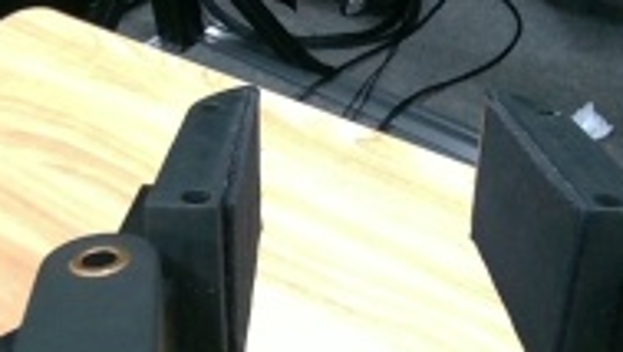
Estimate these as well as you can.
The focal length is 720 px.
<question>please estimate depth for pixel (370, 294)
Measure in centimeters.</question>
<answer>36.4 cm</answer>
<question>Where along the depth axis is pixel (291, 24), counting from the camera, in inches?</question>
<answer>65.4 in</answer>
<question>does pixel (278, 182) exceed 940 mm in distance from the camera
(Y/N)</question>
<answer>N</answer>
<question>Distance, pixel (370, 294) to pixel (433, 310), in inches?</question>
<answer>1.3 in</answer>
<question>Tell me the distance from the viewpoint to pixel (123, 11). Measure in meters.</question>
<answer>1.526 m</answer>
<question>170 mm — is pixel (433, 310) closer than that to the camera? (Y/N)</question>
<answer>N</answer>
